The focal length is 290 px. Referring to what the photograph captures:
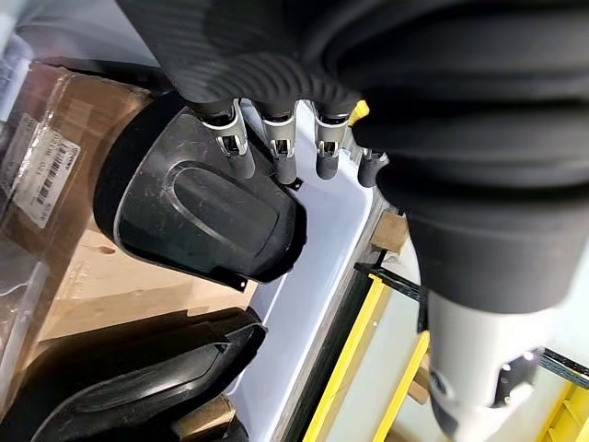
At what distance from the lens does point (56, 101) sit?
264 millimetres

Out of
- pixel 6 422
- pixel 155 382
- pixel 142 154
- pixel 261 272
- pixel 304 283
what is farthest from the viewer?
pixel 304 283

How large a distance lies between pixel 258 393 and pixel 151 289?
26.1 centimetres

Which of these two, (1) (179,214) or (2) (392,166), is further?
(1) (179,214)

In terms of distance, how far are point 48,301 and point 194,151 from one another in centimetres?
16.8

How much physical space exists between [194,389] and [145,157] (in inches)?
11.74

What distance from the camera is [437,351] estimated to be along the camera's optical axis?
2.76 inches

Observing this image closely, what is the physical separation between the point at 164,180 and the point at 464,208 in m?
0.250

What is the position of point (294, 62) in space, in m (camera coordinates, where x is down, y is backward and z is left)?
(-0.046, -0.076, 0.002)

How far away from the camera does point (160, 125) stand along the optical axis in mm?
191

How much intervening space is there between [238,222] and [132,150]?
159 mm

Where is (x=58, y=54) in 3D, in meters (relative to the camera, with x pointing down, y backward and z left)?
(-0.169, -0.265, 0.225)

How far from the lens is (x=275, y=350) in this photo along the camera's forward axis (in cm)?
45.4

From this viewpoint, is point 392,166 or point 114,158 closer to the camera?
point 392,166

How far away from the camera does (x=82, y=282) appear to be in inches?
9.30

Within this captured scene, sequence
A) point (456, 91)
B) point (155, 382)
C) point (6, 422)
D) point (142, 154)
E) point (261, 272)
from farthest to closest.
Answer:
point (261, 272)
point (155, 382)
point (6, 422)
point (142, 154)
point (456, 91)

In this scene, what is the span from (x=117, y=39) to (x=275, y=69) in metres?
0.218

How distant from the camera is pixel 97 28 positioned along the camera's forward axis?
0.683 ft

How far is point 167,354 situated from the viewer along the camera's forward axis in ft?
0.959

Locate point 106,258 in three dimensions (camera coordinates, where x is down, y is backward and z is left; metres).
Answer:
(0.017, -0.243, 0.163)

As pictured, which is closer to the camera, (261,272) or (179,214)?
(179,214)

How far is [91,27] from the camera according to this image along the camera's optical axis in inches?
8.19

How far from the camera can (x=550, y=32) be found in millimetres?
37
